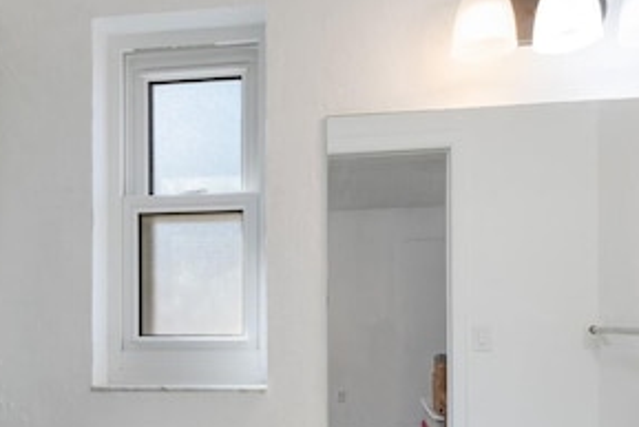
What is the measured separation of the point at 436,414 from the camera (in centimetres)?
136

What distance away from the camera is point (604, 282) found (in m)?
1.37

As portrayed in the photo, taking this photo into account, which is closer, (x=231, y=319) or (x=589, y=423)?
(x=589, y=423)

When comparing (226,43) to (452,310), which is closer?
(452,310)

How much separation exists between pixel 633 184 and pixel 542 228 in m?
0.21

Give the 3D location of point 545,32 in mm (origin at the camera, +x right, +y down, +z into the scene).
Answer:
(453, -356, 1367)

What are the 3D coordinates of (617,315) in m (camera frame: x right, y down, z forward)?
(0.64, 0.23, 1.36)

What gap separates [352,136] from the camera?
147cm

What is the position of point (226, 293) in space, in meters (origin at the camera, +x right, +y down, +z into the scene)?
(-0.26, 0.22, 1.62)

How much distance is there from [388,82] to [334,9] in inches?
8.5

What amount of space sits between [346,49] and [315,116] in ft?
0.55

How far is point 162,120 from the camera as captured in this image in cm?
174

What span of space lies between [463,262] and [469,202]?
134 millimetres

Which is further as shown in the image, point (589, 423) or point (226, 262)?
point (226, 262)

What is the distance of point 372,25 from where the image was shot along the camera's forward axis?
4.96 ft

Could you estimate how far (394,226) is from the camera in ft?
4.67

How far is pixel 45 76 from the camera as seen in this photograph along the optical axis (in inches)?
61.5

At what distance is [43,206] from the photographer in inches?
59.2

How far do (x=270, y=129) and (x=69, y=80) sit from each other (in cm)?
54

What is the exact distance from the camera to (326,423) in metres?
1.39

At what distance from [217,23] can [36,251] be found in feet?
2.44
